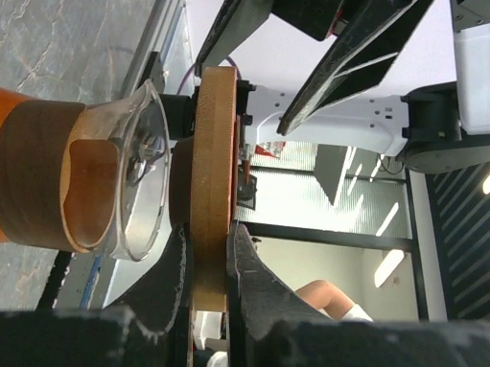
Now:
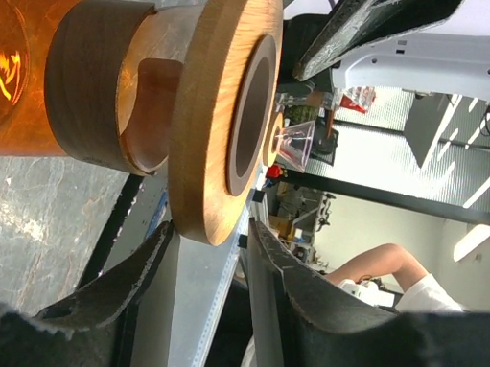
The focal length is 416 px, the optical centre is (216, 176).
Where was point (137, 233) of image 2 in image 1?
[72, 302]
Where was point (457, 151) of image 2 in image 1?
[364, 185]
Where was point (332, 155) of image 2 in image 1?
[253, 200]
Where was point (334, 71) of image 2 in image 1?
[247, 127]
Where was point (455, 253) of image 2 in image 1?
[376, 279]
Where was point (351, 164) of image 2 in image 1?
[271, 206]
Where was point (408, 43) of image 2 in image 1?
hidden
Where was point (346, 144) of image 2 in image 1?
[264, 188]
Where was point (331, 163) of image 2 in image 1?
[253, 207]
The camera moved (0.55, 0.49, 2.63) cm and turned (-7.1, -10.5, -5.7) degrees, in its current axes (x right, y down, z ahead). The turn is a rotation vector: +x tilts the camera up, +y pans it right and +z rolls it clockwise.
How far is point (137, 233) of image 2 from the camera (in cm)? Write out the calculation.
Same point in image 1: (72, 302)
Lens distortion: small
With the camera's turn undone = (72, 302) rotated by (7.1, 10.5, 5.7) degrees = (147, 233)
Shift in x = 147 − 137 = 10 px
Pixels from centre = 147 − 216 = -69 px
Depth = (focal length × move right − pixels from centre × move ahead) / shift = (416 × 0.55 − (-69) × 2.63) / 10 = (228.8 − (-181.47)) / 10 = 410.27 / 10 = 41.0 cm
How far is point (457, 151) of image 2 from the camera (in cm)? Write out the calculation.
Same point in image 1: (364, 185)
Lens distortion: small
With the camera's turn undone = (364, 185) rotated by (7.1, 10.5, 5.7) degrees = (458, 152)
Shift in x = 458 − 457 = 1 px, too small to triangulate
Depth by eye ≈ 415.8 cm
